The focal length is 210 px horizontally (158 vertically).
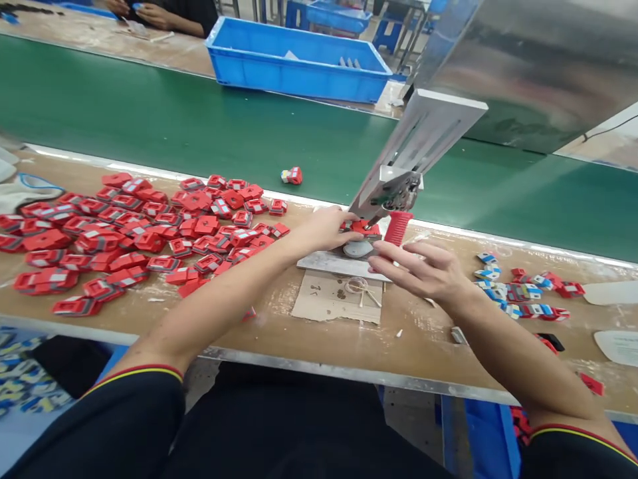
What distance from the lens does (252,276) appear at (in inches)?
9.63

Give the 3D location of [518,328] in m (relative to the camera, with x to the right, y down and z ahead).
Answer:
(0.236, 0.140, 0.247)

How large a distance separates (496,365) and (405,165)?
1.163ft

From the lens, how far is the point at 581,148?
0.923 m

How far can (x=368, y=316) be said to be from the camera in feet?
1.211

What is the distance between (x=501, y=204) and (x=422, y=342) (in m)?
1.224

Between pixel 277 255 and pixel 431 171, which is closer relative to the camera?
pixel 277 255

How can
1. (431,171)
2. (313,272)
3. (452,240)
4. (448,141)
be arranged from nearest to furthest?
(448,141) → (313,272) → (452,240) → (431,171)

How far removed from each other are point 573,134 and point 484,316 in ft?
3.642

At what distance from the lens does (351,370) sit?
332 millimetres

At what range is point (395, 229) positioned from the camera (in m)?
0.223

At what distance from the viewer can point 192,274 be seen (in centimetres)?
34.1

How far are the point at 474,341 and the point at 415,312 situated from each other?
12.9cm

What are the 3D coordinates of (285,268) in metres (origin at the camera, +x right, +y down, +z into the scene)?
(-0.044, 0.050, 0.267)

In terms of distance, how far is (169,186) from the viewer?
47.5cm

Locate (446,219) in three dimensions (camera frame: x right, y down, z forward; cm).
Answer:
(74.9, -15.3, 123.6)

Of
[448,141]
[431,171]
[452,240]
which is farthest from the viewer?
[431,171]

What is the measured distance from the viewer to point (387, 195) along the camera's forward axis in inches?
11.16

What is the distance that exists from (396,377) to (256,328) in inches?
9.79

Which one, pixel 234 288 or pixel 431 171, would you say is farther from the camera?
pixel 431 171

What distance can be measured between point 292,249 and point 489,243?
20.23 inches

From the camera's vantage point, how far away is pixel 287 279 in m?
0.394

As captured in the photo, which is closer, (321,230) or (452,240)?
(321,230)
